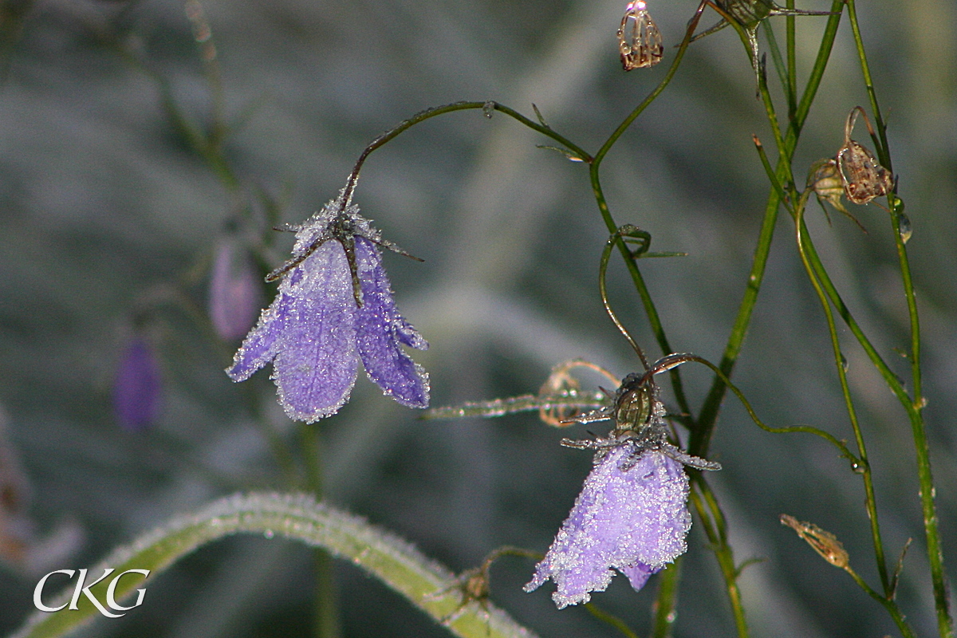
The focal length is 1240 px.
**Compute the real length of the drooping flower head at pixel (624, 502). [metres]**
0.023m

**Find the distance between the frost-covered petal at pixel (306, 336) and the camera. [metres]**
0.128m

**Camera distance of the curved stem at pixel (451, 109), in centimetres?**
12.0cm

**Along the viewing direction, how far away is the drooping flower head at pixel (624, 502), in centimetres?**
12.0cm

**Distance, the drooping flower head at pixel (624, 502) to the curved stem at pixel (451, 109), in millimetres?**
41mm

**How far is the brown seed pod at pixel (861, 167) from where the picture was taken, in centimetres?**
12.2cm

